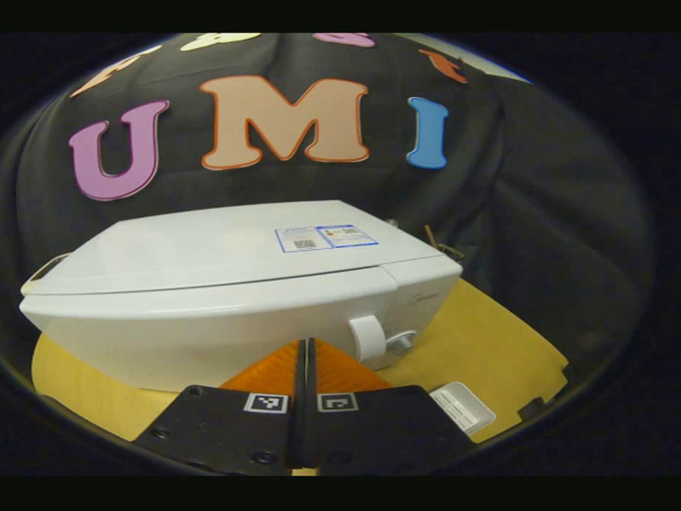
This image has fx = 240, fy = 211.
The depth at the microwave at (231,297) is 13.1cm.
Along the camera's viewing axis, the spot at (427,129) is 53.8cm out.
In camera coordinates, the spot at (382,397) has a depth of 7.2cm.
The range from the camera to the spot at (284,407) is 6.3cm.
